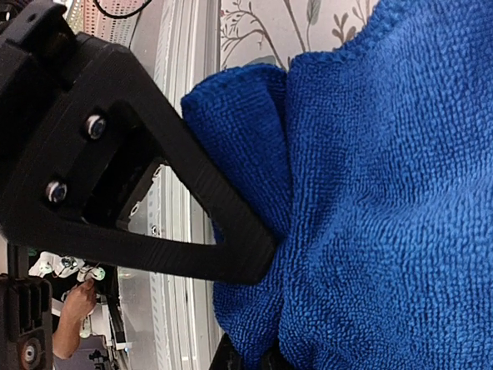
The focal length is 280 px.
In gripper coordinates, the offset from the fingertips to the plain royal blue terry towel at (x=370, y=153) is 3 cm to the right, 7 cm up and 0 cm back.
